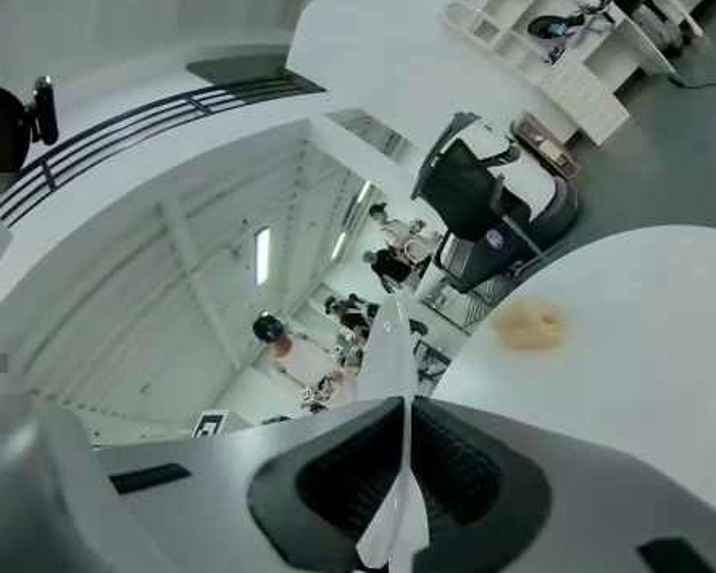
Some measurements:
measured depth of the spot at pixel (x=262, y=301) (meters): 4.90
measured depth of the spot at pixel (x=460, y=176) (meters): 1.27
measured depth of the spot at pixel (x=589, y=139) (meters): 1.39
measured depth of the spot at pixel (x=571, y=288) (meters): 0.22
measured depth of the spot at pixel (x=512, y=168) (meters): 1.19
